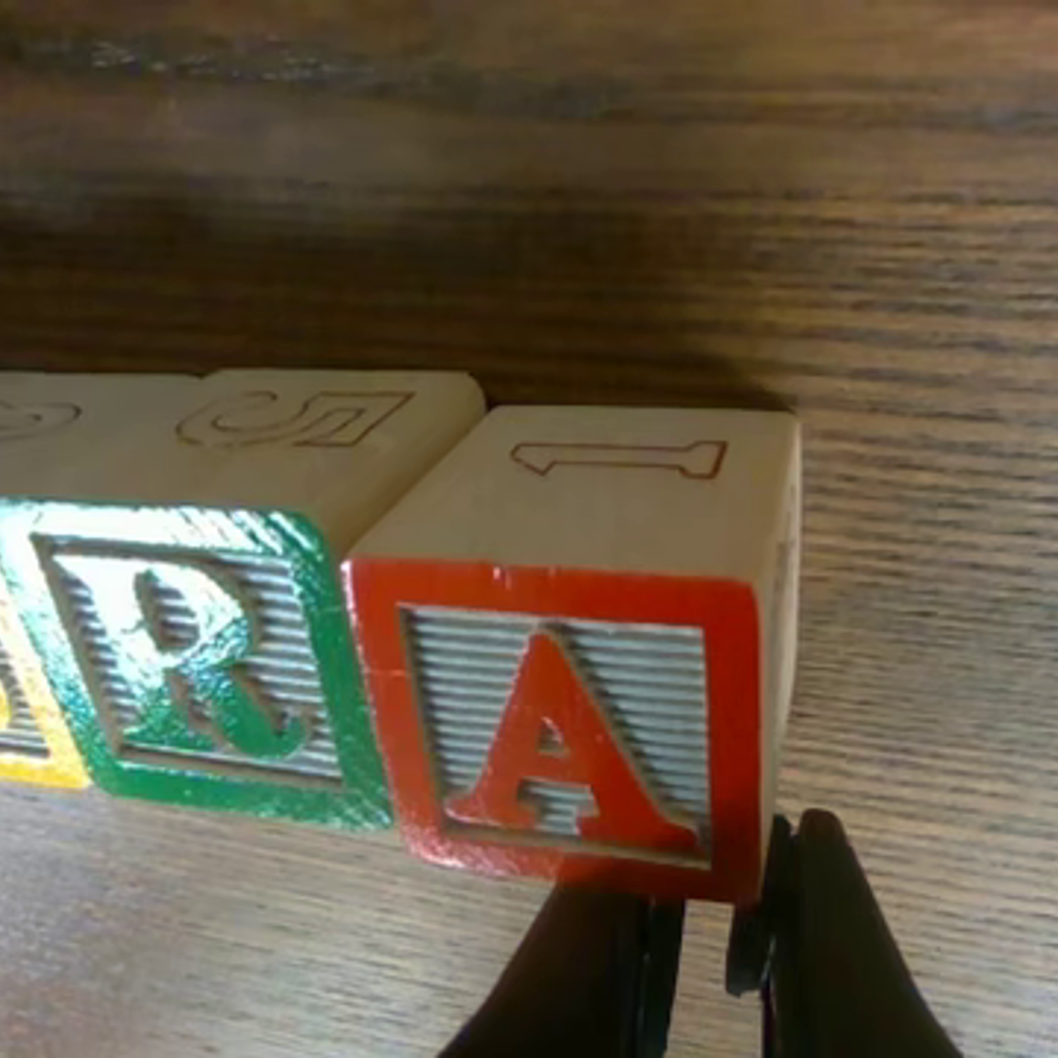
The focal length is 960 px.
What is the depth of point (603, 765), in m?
0.069
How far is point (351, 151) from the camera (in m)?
0.085
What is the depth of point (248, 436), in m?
0.080
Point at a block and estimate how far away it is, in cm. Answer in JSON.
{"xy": [571, 577], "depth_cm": 6.2}
